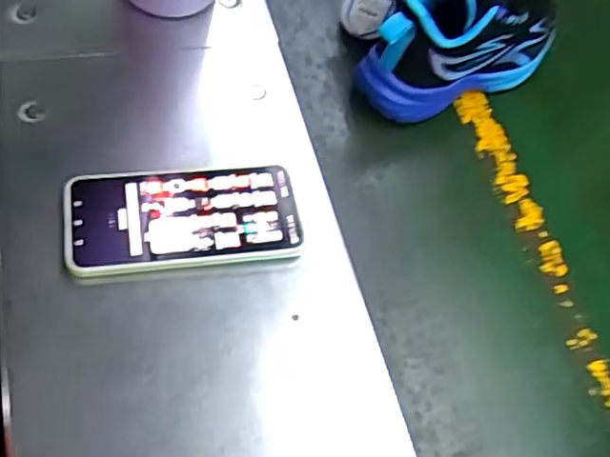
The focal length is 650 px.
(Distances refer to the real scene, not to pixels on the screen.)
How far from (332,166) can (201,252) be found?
0.16m

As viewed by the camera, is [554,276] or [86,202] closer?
[86,202]

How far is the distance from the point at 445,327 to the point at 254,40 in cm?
29.1

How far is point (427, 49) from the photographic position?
521 millimetres

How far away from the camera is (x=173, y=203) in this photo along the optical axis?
0.46 meters

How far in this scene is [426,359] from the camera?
1.522 feet

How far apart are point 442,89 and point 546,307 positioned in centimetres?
19.9

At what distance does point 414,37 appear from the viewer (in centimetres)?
51.2

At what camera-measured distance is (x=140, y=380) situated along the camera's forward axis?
396mm

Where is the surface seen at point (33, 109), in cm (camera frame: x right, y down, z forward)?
(-20.5, -9.0, 48.4)

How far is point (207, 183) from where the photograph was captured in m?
0.47

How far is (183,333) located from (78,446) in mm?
90

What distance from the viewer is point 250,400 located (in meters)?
0.40

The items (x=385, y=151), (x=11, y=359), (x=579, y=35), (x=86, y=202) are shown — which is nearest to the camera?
(x=11, y=359)

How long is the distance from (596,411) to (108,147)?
1.332 ft

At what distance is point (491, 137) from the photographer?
0.59 meters

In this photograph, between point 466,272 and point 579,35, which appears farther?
point 579,35

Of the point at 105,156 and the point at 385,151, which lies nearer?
the point at 105,156

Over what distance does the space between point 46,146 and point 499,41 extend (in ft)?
1.25

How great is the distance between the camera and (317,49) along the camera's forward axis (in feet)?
1.97

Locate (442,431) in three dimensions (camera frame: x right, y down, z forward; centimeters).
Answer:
(9.3, 13.8, 44.2)

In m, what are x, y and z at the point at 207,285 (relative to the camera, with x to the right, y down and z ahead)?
(-0.066, 0.039, 0.438)

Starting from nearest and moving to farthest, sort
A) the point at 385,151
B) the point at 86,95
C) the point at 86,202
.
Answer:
the point at 86,202 → the point at 86,95 → the point at 385,151
